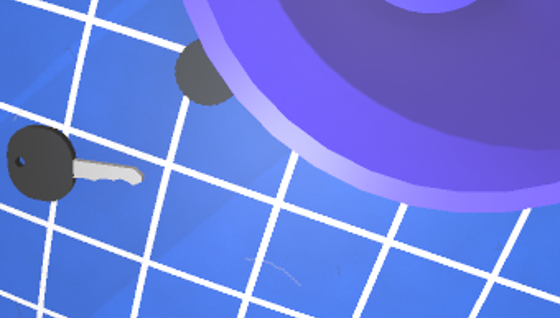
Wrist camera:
Measured from the camera, the farther of the cap @ <200, 76> and the key @ <55, 163> is the key.
The distance separating the key @ <55, 163> and the cap @ <200, 76> is roughly 69 mm.
The camera sees the spot at <236, 277> at a depth of 227 mm.
